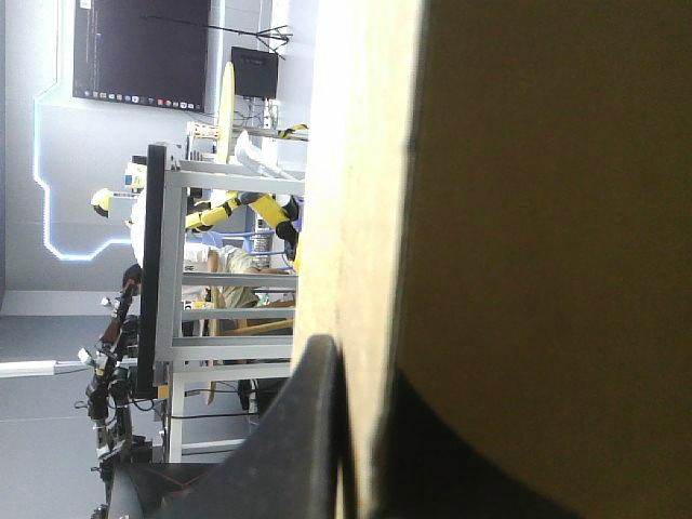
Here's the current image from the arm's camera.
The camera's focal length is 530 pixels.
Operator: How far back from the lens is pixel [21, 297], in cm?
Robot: 487.0 cm.
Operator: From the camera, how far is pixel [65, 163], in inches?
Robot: 190.7 in.
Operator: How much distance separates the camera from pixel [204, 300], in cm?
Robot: 322.0 cm.
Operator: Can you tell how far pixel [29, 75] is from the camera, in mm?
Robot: 4719 mm.
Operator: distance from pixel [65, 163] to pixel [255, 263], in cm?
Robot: 243.3 cm.
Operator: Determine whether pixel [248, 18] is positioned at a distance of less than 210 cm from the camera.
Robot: No.
